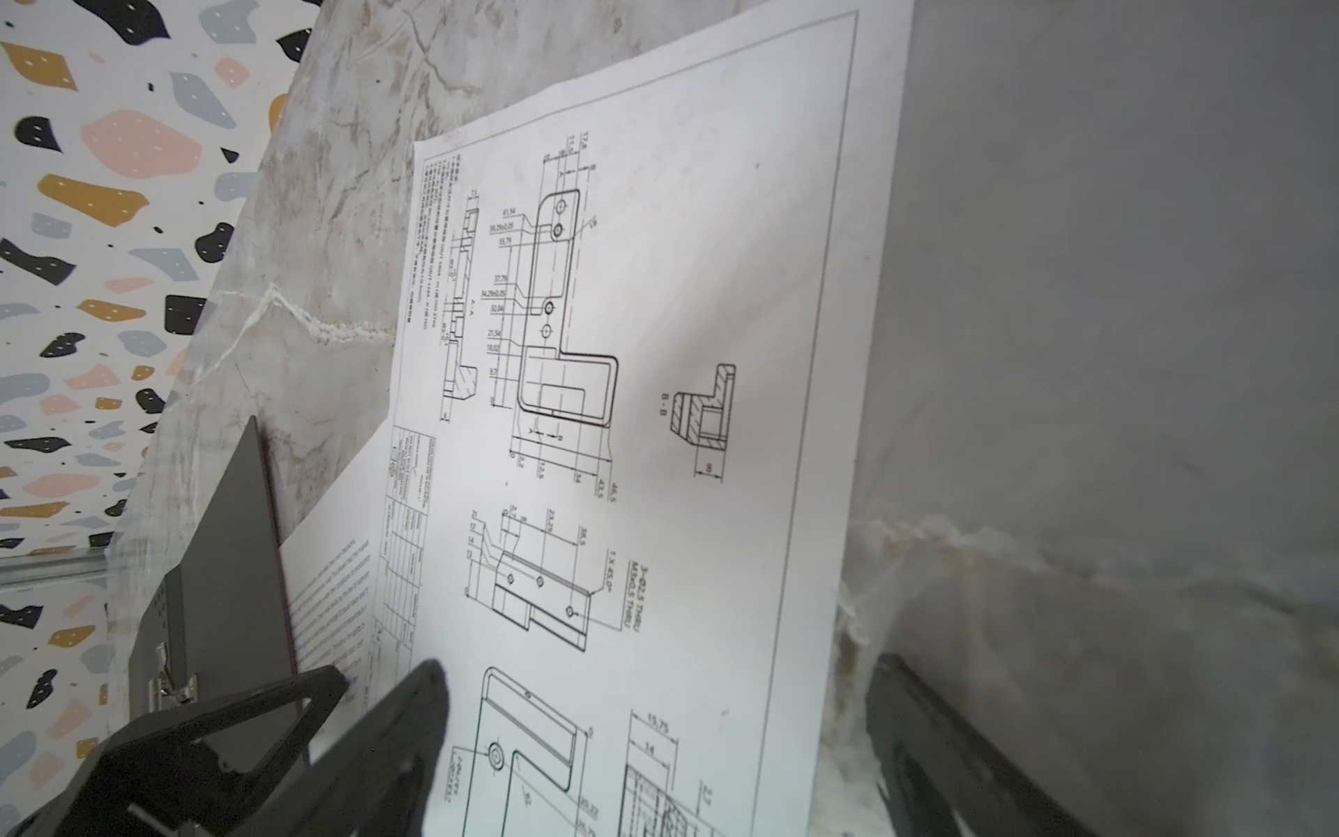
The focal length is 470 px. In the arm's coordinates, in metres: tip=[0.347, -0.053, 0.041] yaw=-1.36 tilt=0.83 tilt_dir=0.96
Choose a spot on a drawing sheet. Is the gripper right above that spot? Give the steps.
Drawing sheet: pixel (644, 251)
Spot straight below the gripper: (722, 640)
Offset right in the image ≈ -0.023 m
Offset up in the image ≈ 0.100 m
Image right, in the arm's axes = (cos(yaw), sin(yaw)) = (cos(-1.36), sin(-1.36)) = (0.209, -0.978)
Image up, in the arm's axes = (-sin(yaw), cos(yaw)) = (0.978, 0.209)
Move = offset right × image right + offset up × image up = -0.023 × (0.209, -0.978) + 0.100 × (0.978, 0.209) = (0.093, 0.043) m
Goal = tip + move = (0.347, -0.053) + (0.093, 0.043) = (0.440, -0.010) m
Distance to move = √(0.093² + 0.043²) = 0.102 m
Lined up (within 0.02 m)? 0.102 ≥ 0.02, so no
